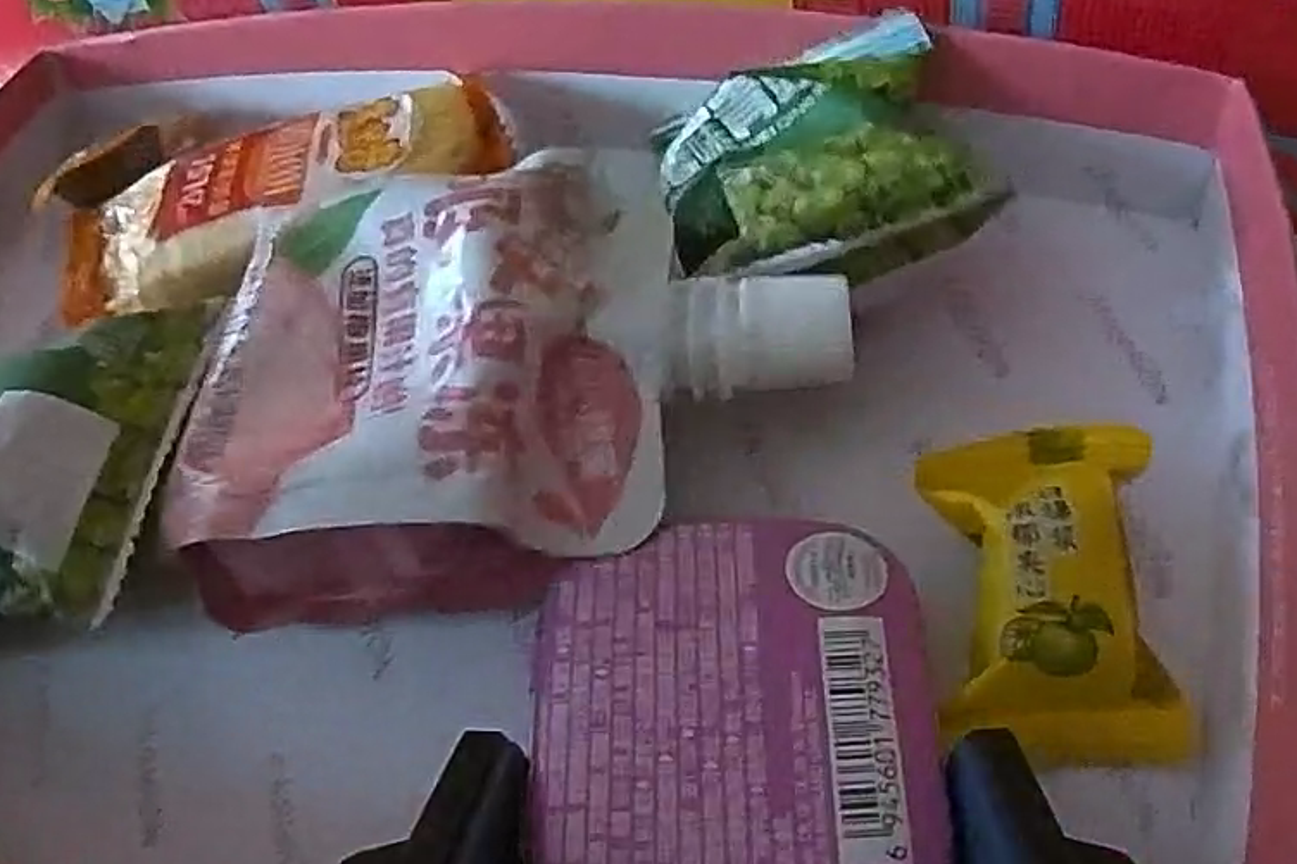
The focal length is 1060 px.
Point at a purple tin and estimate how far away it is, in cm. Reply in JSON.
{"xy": [737, 761], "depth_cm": 11.1}
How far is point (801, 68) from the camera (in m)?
0.168
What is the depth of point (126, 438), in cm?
13.3
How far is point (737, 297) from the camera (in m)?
0.144
